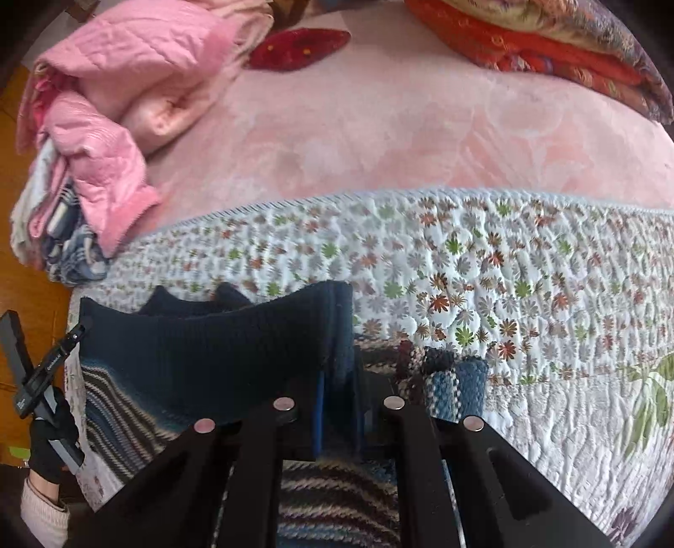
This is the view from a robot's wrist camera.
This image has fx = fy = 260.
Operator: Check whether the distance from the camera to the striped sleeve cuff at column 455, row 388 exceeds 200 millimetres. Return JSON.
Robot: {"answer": false}
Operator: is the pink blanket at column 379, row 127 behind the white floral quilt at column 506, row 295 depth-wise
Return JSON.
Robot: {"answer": true}
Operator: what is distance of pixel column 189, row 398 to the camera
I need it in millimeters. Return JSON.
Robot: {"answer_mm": 151}
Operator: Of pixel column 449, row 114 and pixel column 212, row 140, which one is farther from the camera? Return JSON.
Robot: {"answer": "pixel column 212, row 140"}
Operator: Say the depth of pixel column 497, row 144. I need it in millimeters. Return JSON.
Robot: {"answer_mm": 189}
